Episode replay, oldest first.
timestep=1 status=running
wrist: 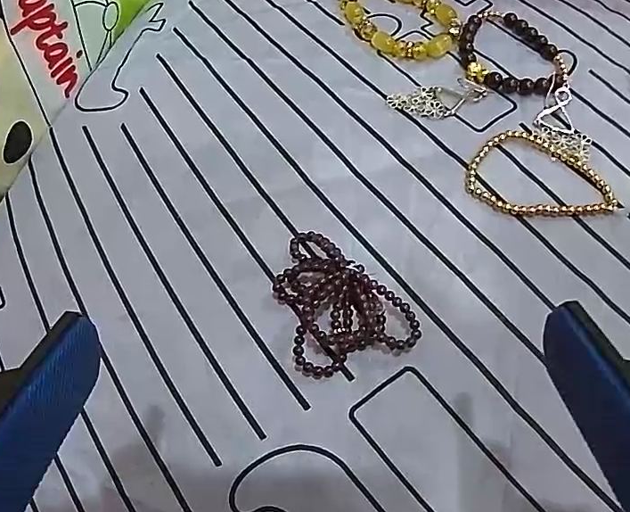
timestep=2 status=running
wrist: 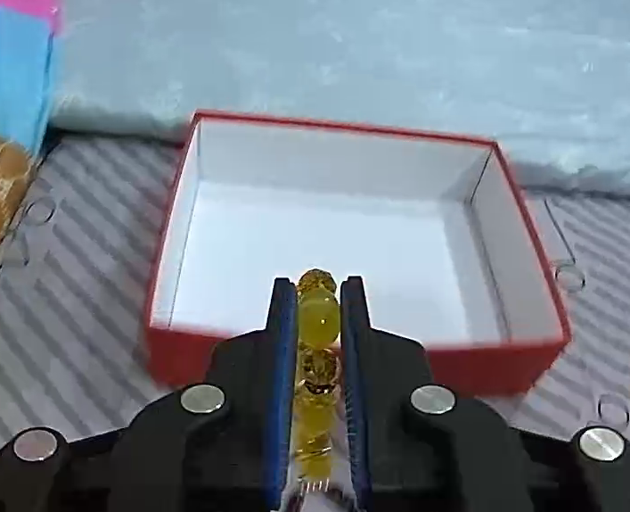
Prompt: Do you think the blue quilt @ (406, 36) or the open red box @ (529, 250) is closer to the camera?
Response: the open red box

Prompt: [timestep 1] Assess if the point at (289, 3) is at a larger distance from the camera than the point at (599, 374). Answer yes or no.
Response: yes

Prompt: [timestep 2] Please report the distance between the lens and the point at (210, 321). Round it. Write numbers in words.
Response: thirty-four centimetres

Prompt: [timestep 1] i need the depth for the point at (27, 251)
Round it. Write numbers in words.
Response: twenty-four centimetres

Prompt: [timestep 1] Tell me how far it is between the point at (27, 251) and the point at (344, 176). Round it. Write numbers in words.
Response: fifteen centimetres

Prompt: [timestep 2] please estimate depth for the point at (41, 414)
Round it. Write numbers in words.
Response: twenty-seven centimetres

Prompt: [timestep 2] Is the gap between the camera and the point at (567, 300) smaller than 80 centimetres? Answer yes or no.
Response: yes

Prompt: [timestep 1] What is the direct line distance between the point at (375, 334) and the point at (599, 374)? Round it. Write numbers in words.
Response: eleven centimetres

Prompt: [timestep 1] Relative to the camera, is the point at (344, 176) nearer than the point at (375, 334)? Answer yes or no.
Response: no

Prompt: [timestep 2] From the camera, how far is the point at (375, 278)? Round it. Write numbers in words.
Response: thirty-eight centimetres

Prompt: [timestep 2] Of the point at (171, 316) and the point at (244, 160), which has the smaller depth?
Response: the point at (171, 316)

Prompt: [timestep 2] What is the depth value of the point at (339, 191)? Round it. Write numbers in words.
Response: forty-three centimetres

